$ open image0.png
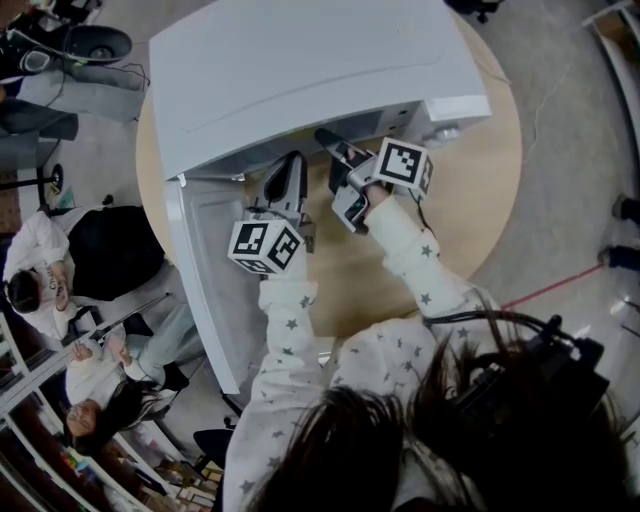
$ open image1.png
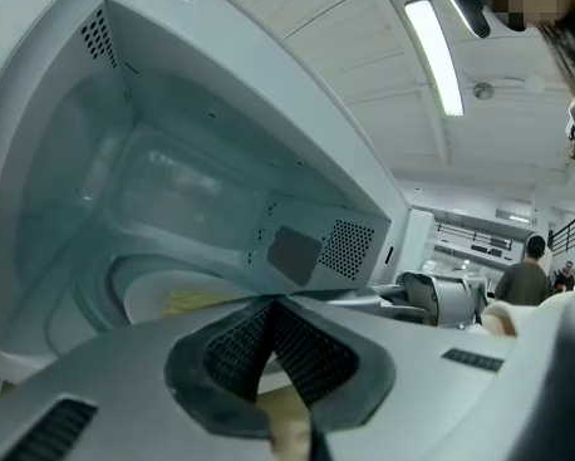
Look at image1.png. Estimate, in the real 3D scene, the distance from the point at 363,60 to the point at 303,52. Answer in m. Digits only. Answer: 0.8
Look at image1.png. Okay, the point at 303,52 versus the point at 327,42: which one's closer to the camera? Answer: point at 327,42
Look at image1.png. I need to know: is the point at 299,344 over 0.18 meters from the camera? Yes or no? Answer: No
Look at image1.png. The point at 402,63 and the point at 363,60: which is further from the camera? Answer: point at 363,60
